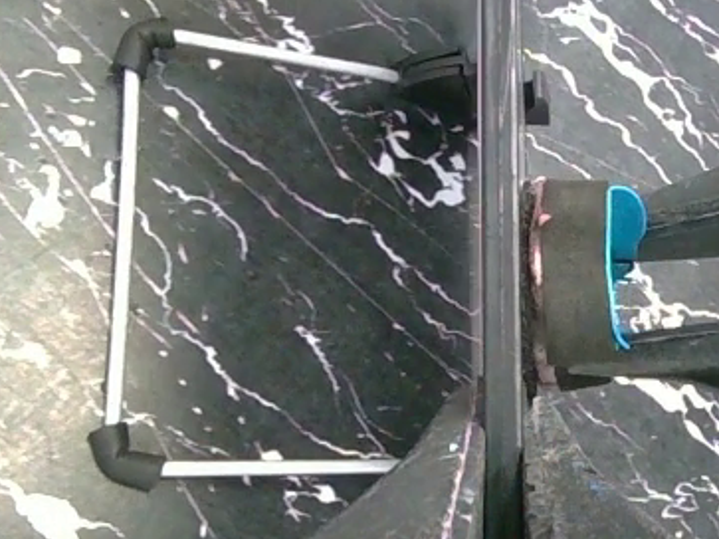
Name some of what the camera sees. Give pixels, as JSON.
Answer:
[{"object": "wire stand", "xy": [123, 252]}]

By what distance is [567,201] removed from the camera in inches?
6.40

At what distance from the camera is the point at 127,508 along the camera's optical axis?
0.921 feet

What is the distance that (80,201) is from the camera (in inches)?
11.86

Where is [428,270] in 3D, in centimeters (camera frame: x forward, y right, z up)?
(34.5, 2.9, -0.1)

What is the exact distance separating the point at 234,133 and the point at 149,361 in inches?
3.53

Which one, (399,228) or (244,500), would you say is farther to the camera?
(399,228)

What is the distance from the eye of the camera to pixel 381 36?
366 millimetres

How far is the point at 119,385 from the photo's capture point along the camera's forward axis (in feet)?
0.95

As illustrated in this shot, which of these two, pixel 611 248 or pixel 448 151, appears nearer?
pixel 611 248

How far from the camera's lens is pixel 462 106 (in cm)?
37.4

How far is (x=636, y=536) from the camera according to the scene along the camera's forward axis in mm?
81

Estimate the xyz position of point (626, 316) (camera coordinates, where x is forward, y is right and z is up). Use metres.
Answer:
(0.379, 0.123, -0.021)

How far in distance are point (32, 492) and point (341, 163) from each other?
6.19 inches

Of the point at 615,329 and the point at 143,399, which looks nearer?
the point at 615,329

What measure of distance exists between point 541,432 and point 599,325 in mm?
45

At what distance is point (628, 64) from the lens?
0.42 m

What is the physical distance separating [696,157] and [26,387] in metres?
0.32
